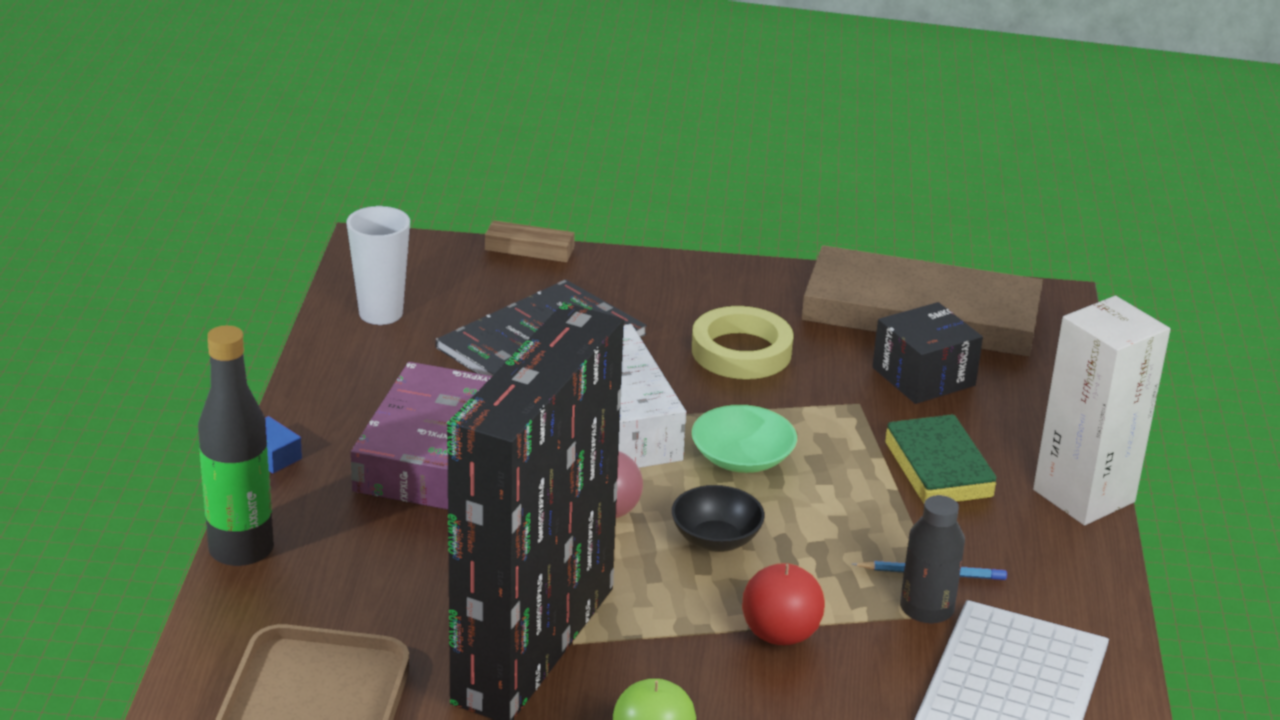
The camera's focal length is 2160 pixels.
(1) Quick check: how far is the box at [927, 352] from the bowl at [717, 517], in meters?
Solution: ~0.32 m
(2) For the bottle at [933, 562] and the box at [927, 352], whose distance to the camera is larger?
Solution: The box
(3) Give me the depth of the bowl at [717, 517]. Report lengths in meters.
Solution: ~2.05 m
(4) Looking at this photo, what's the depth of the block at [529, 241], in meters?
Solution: ~2.46 m
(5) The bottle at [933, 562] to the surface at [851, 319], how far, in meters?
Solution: ~0.51 m
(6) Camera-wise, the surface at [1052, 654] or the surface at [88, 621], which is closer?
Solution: The surface at [1052, 654]
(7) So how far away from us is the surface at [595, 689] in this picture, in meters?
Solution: ~1.85 m
